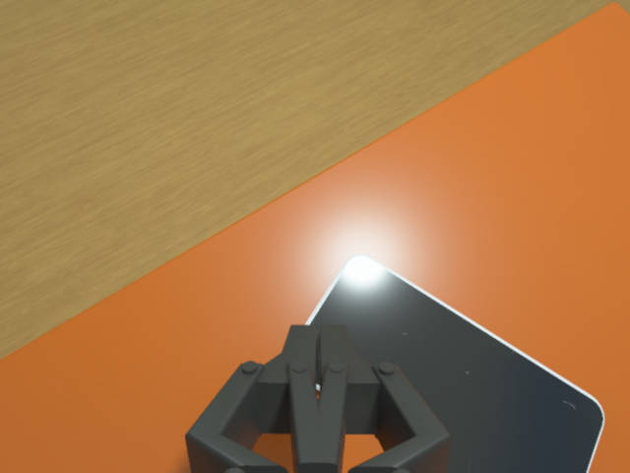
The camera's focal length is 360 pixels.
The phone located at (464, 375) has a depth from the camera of 18.6 centimetres.
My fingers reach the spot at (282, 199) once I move 2.3 centimetres left, 3.1 centimetres up and 10.1 centimetres forward.
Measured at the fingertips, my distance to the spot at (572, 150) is 22.6 centimetres.
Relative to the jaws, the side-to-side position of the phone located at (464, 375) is 7.6 centimetres right.
